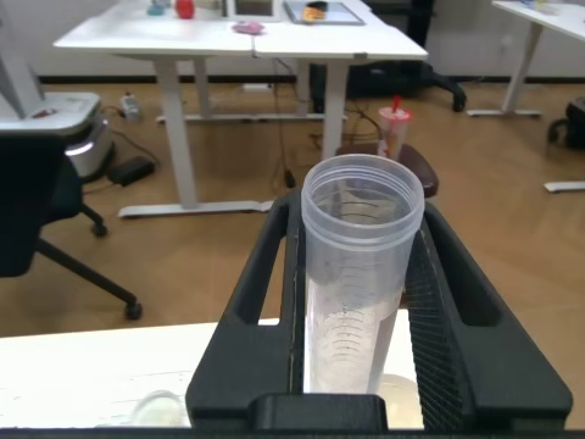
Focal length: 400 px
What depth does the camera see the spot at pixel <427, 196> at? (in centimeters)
111.4 centimeters

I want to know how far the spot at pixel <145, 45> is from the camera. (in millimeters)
1278 millimeters

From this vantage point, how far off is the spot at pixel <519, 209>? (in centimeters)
180.4 centimeters

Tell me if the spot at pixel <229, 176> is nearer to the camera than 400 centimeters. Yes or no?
yes

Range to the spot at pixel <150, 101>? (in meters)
2.716 meters

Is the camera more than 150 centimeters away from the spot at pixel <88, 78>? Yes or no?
yes

